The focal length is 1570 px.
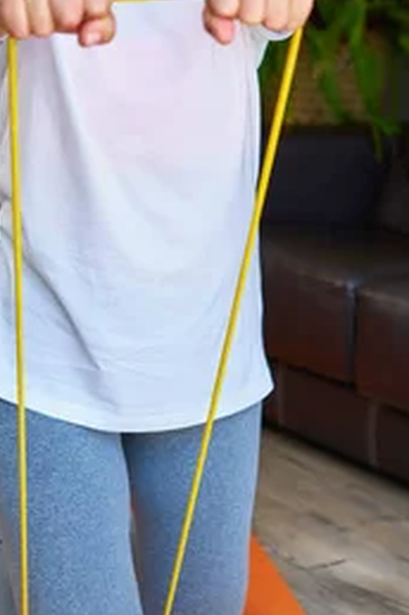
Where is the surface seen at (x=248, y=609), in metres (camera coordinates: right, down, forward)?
(0.06, 0.44, 2.32)

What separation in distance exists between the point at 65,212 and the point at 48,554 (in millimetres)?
383

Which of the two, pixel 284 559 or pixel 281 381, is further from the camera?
pixel 281 381

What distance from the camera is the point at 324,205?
140 inches

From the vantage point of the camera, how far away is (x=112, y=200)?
173 cm

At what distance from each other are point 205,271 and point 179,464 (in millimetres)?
244

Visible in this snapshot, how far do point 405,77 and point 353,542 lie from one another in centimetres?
200

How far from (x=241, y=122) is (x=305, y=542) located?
1.04m

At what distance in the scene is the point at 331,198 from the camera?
3552 millimetres

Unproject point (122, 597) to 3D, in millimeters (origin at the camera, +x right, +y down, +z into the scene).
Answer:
(-94, 332, 1810)

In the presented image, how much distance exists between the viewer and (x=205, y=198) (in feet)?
5.84

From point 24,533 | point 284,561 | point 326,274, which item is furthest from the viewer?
point 326,274

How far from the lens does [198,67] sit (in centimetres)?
175

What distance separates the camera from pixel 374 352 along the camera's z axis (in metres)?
2.89

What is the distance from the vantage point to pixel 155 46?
1739mm

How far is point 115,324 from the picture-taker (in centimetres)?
175

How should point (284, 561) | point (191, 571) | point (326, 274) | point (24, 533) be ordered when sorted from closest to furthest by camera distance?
point (24, 533), point (191, 571), point (284, 561), point (326, 274)

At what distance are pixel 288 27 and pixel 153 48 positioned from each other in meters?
0.31

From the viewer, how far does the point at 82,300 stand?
5.72ft

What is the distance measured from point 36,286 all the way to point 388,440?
4.32 feet

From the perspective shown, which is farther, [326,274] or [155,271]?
[326,274]

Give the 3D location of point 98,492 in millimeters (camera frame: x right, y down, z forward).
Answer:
(-120, 209, 1775)

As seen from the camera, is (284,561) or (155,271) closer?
(155,271)
